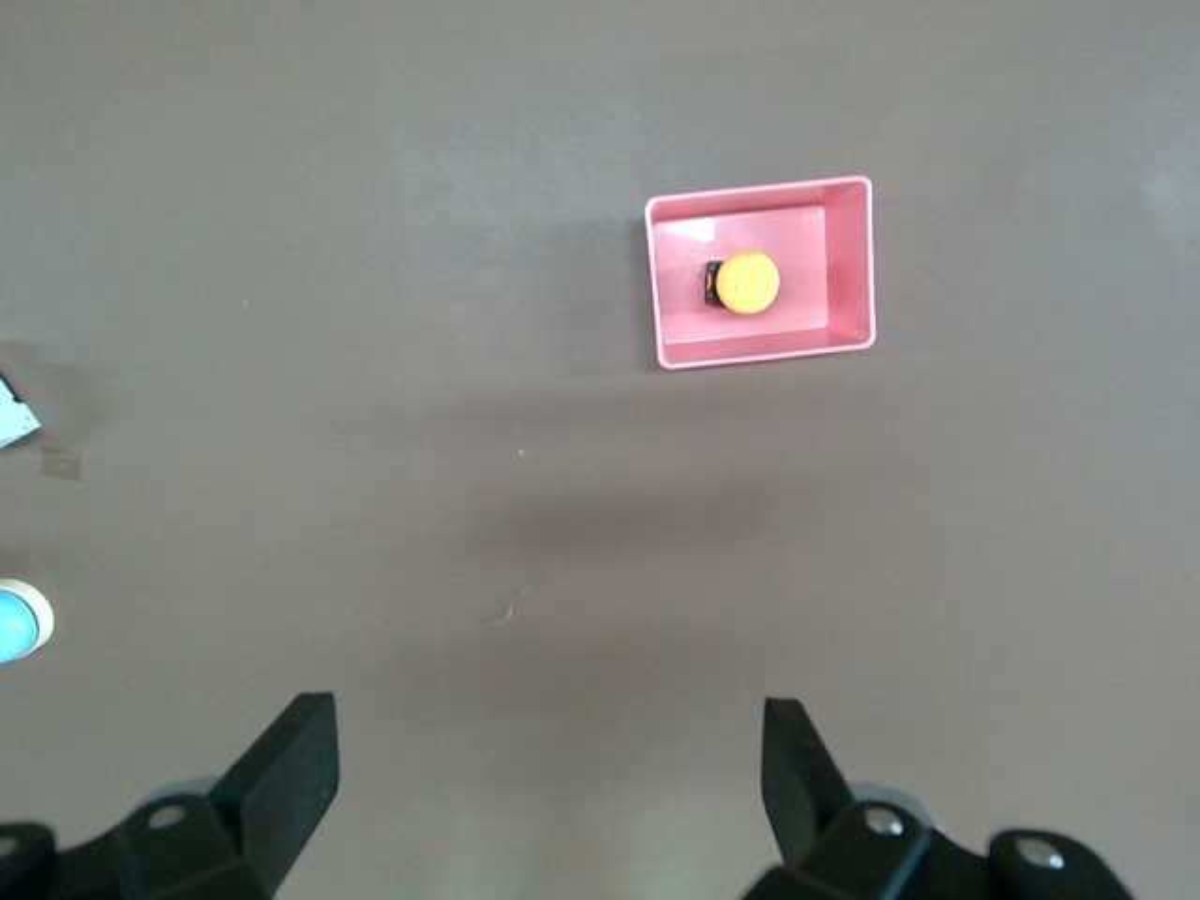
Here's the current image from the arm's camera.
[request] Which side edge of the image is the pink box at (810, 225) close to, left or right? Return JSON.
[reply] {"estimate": "right"}
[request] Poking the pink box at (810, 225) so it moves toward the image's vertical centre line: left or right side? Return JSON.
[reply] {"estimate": "right"}
